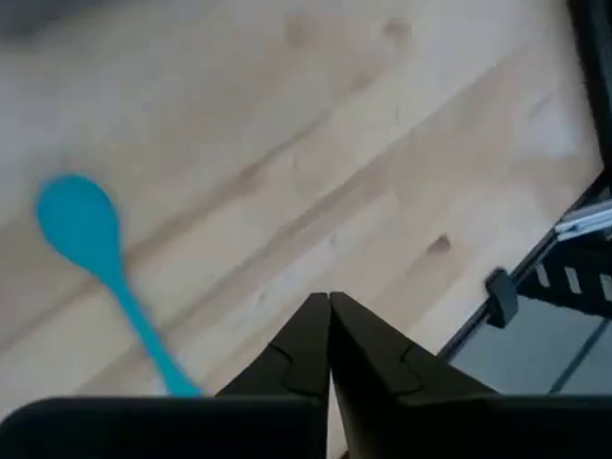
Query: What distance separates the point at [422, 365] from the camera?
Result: 6.7 centimetres
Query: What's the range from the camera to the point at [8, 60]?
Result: 18.7 centimetres
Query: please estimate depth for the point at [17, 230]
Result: 19.5 centimetres
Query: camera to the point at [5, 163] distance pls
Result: 19.0 centimetres
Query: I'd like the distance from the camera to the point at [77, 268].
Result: 21.0 centimetres
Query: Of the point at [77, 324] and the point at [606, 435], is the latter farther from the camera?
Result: no
